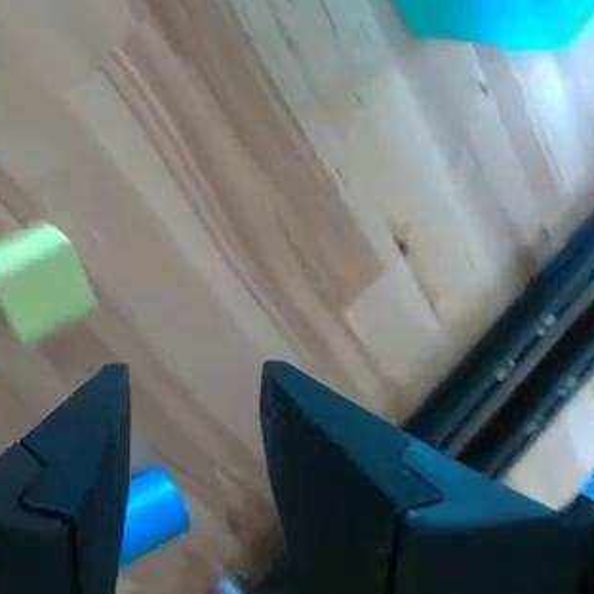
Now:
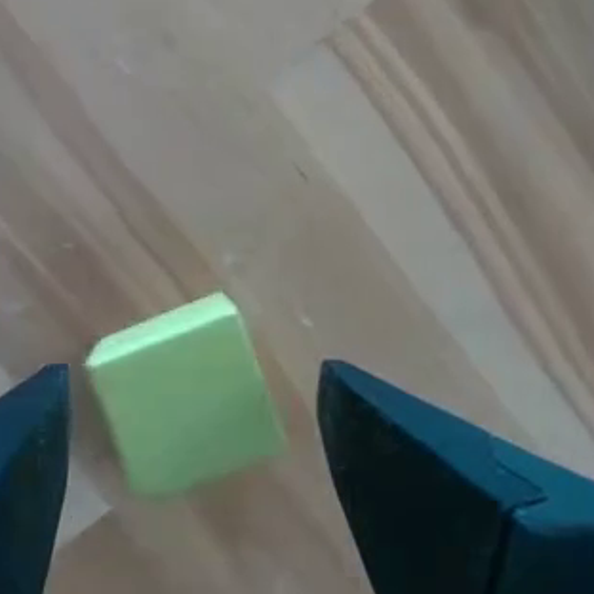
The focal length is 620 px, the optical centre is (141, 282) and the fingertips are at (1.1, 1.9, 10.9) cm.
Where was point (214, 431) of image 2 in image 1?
[61, 303]
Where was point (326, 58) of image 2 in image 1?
[100, 77]
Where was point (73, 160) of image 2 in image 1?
out of view
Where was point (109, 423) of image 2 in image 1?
[2, 308]
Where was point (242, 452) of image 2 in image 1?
[77, 313]
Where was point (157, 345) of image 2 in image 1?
[26, 263]
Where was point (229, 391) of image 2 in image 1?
[66, 280]
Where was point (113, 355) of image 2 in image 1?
[1, 270]
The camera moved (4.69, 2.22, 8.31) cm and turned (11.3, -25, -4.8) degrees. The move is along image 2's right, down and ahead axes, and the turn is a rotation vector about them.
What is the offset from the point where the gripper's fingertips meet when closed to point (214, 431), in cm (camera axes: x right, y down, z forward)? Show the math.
Same point in image 1: (61, 303)
Lens distortion: small
Corrected for the turn = (61, 303) rotated by (-11.3, 25, 4.8) degrees = (333, 438)
Shift in x = 333 − 214 = 119 px
Pixels from centre = 333 − 141 = 192 px
Depth = (focal length × move right − pixels from centre × move ahead) ÷ shift = (620 × 4.69 − 192 × 8.31) ÷ 119 = (2907.8 − 1595.52) ÷ 119 = 1312.28 ÷ 119 = 11.0 cm
Right of the camera = (x − centre x) × depth ÷ focal length = (214 − 141) × 11.0 ÷ 620 = 1.3 cm
Down from the camera = (y − centre y) × depth ÷ focal length = (431 − 282) × 11.0 ÷ 620 = 2.6 cm
Offset = (right, down, depth) − fingertips = (1.3, 2.6, 11.0) − (1.1, 1.9, 10.9) = (0.2, 0.7, 0.1) cm
Is that point where the fingertips would close? yes
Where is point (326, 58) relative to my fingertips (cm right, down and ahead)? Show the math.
Same point in image 1: (100, 77)
Lens distortion: small
Corrected for the turn = (100, 77) rotated by (-11.3, 25, 4.8) degrees = (391, 207)
Shift in y = 207 − 58 = 149 px
Pixels from centre = 207 − 282 = -75 px
Depth = (focal length × move down − pixels from centre × move ahead) ÷ shift = (620 × 2.22 − (-75) × 8.31) ÷ 149 = (1376.4 − (-623.25)) ÷ 149 = 1999.65 ÷ 149 = 13.4 cm
Right of the camera = (x − centre x) × depth ÷ focal length = (326 − 141) × 13.4 ÷ 620 = 4.0 cm
Down from the camera = (y − centre y) × depth ÷ focal length = (58 − 282) × 13.4 ÷ 620 = -4.8 cm
Offset = (right, down, depth) − fingertips = (4.0, -4.8, 13.4) − (1.1, 1.9, 10.9) = (2.9, -6.7, 2.5) cm
Is that point where the fingertips would close? no
